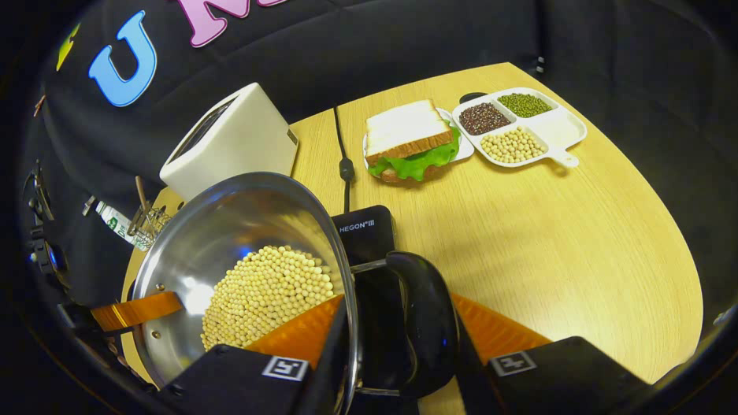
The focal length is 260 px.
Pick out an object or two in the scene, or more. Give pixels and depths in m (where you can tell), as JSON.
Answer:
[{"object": "sandwich", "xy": [410, 142], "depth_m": 0.255}, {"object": "cooktop", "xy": [363, 233], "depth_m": 0.210}, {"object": "black cable", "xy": [345, 162]}, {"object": "pot", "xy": [233, 229], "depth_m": 0.221}]

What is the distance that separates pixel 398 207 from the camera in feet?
0.882

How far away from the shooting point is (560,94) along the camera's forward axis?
523mm

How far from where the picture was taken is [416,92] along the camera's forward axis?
0.412 meters

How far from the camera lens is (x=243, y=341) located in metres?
0.164

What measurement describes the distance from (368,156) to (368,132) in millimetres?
59

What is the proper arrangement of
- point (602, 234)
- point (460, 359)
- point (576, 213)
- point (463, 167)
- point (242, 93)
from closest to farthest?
point (460, 359) → point (602, 234) → point (576, 213) → point (463, 167) → point (242, 93)

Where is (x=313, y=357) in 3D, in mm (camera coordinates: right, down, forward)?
(-22, 63, 76)

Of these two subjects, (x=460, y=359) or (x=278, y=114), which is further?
(x=278, y=114)

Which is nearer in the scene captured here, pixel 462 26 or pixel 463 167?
pixel 463 167

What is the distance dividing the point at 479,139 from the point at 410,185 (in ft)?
0.335

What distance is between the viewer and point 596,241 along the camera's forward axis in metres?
0.152

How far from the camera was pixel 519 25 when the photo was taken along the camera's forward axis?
0.413 meters

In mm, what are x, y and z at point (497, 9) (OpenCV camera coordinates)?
(312, -567, 378)

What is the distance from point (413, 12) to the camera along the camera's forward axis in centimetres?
40.5

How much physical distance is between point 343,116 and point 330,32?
0.825ft

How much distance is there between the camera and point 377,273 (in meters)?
0.172

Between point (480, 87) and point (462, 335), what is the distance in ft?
1.373
